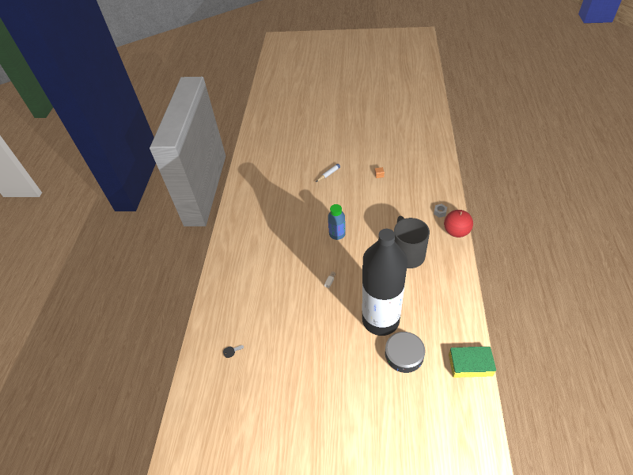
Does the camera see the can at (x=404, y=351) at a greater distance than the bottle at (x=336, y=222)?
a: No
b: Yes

a

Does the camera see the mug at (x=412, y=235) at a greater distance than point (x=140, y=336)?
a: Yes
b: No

b

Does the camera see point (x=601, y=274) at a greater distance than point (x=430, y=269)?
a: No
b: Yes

b

